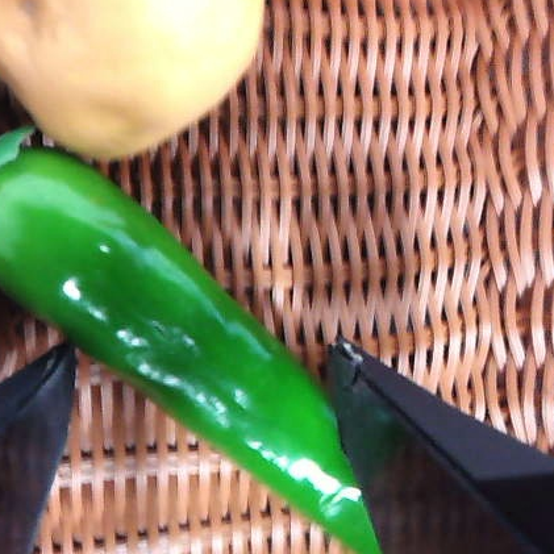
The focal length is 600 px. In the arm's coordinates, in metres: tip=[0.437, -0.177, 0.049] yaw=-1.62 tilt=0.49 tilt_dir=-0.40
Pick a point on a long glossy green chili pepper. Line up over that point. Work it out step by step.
Long glossy green chili pepper: at (150, 324)
Going straight down, the gripper lands at: (204, 359)
Gap right in the image ~ -0.013 m
Gap up in the image ~ 0.008 m
Image right, in the arm's axes = (cos(yaw), sin(yaw)) = (cos(-1.62), sin(-1.62)) = (-0.049, -0.999)
Image up, in the arm's axes = (-sin(yaw), cos(yaw)) = (0.999, -0.049)
Move = gap right * image right + gap up * image up = -0.013 * (-0.049, -0.999) + 0.008 * (0.999, -0.049) = (0.009, 0.013) m
New position = tip + move = (0.437, -0.177) + (0.009, 0.013) = (0.446, -0.164) m
Distance to move = sqrt(0.009**2 + 0.013**2) = 0.016 m
Lined up before the move (within 0.02 m)? 0.016 < 0.02, so yes
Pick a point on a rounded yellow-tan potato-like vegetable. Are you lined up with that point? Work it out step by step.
Rounded yellow-tan potato-like vegetable: at (88, 21)
Going straight down, the gripper lands at: (204, 359)
Gap right in the image ~ -0.026 m
Gap up in the image ~ 0.059 m
Image right, in the arm's axes = (cos(yaw), sin(yaw)) = (cos(-1.62), sin(-1.62)) = (-0.049, -0.999)
Image up, in the arm's axes = (-sin(yaw), cos(yaw)) = (0.999, -0.049)
Move = gap right * image right + gap up * image up = -0.026 * (-0.049, -0.999) + 0.059 * (0.999, -0.049) = (0.060, 0.023) m
New position = tip + move = (0.437, -0.177) + (0.060, 0.023) = (0.497, -0.154) m
Distance to move = sqrt(0.060**2 + 0.023**2) = 0.064 m
Lined up (within 0.02 m)? 0.064 >= 0.02, so no
